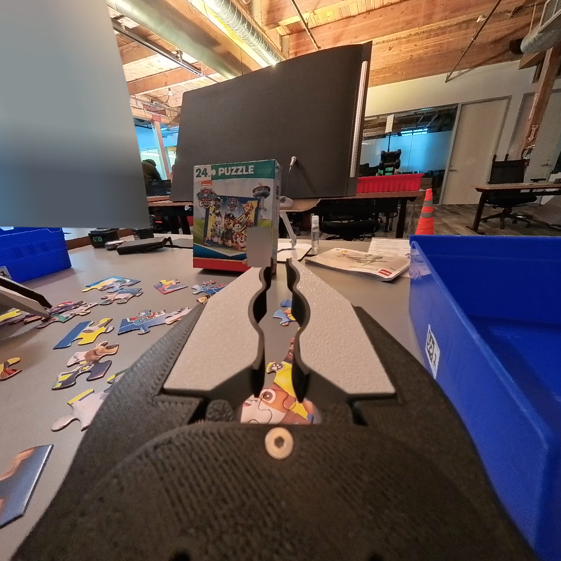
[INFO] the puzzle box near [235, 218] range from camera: 46.9 centimeters
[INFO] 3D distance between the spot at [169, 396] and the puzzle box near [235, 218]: 43.8 centimeters
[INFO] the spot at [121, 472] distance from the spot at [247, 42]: 468.5 centimeters
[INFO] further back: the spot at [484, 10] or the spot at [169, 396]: The spot at [484, 10]
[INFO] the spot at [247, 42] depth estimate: 328.4 centimeters
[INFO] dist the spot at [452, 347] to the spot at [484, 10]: 608.7 centimeters
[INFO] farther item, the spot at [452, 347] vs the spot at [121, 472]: The spot at [452, 347]
